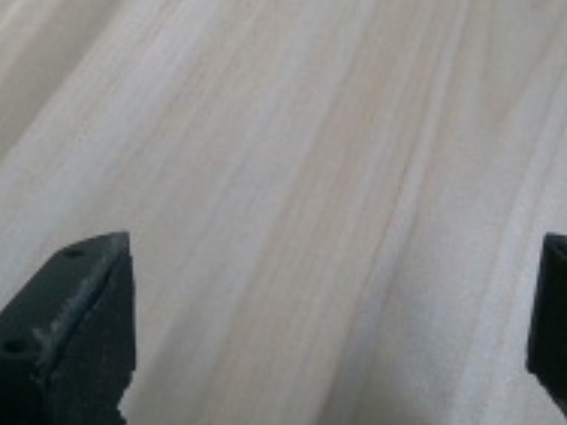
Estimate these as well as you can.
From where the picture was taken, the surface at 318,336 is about 12.8 centimeters away.
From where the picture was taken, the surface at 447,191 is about 14.7 centimeters away.
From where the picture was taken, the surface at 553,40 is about 17.1 centimeters away.
